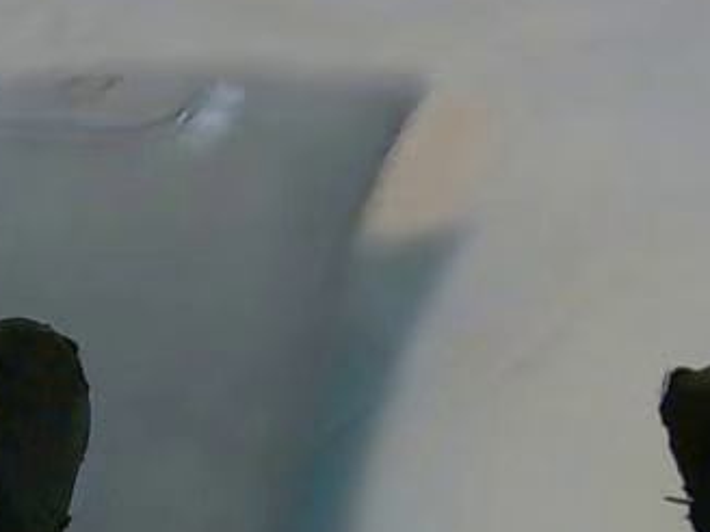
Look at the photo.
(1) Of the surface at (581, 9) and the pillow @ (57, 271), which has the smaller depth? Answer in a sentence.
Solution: Measured from the camera, the closer of the surface at (581, 9) and the pillow @ (57, 271) is the pillow @ (57, 271).
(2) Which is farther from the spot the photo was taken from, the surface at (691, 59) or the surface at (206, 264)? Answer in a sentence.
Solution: Of the pair the surface at (691, 59) and the surface at (206, 264), the one farther out is the surface at (691, 59).
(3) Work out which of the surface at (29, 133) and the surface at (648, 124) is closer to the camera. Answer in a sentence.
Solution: In the comparison between the surface at (29, 133) and the surface at (648, 124), the closer to the camera is the surface at (29, 133).
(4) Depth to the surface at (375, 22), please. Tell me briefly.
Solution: The surface at (375, 22) is at a depth of 0.55 m.
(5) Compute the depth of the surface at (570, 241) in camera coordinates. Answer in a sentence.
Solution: The z-distance from the camera to the surface at (570, 241) is 0.36 m.
